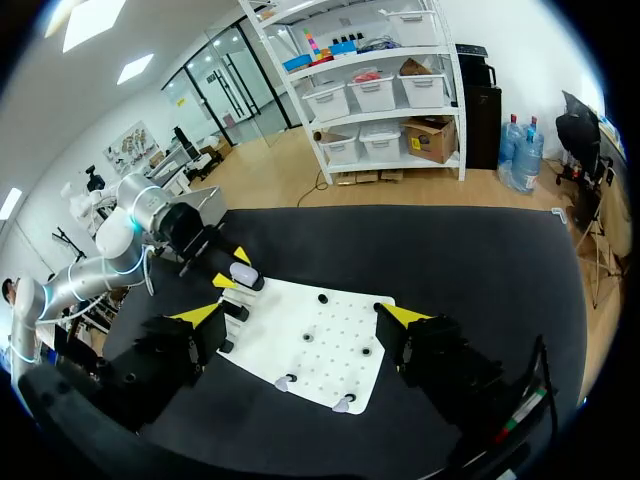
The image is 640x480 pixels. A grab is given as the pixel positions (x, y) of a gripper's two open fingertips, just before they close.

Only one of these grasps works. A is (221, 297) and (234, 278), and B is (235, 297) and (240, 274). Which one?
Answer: A

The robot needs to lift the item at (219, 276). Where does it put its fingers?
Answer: [[228, 302], [231, 272]]

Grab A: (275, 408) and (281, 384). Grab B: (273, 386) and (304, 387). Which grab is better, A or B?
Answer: B

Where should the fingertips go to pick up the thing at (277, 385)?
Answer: [[283, 394], [289, 370]]

